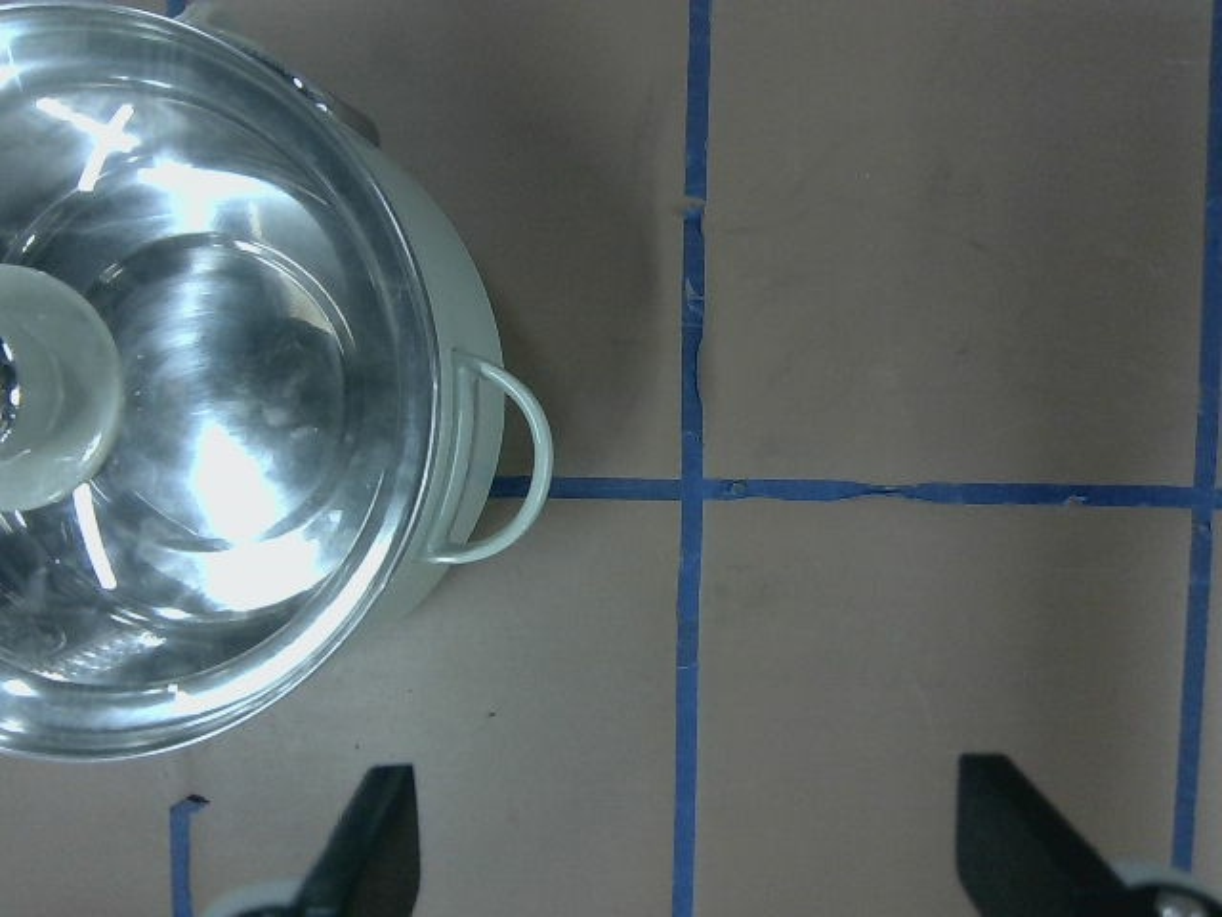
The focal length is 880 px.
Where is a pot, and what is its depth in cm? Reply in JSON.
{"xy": [256, 386], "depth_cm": 35.8}
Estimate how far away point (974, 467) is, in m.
0.406
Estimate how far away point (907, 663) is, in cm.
41.2
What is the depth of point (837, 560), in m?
0.410
